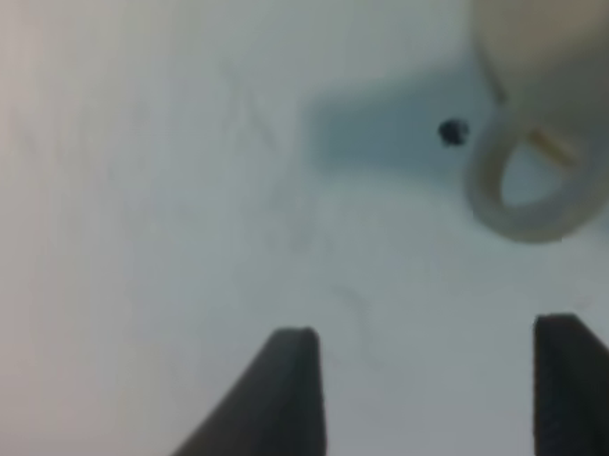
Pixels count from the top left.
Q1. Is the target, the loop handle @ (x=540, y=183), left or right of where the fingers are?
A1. right

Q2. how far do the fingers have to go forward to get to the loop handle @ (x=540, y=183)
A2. 109 mm

